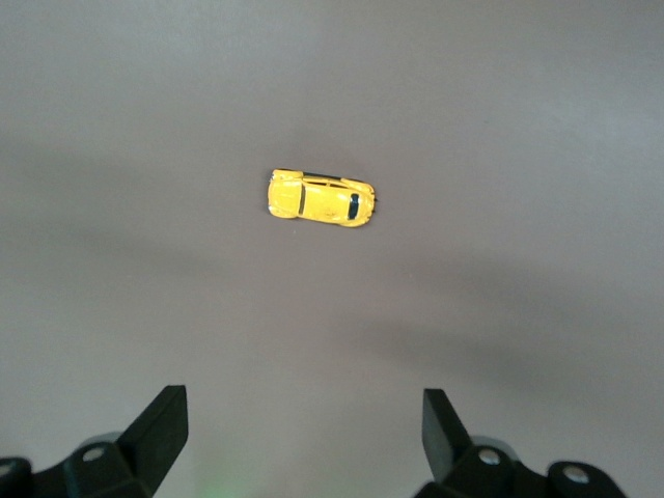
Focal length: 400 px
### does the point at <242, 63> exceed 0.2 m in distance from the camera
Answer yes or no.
yes

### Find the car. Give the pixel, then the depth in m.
<320, 198>, 0.384 m

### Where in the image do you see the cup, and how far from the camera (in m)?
I'd need a view that shows the cup, and this one doesn't.

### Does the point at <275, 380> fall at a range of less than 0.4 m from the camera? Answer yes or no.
no

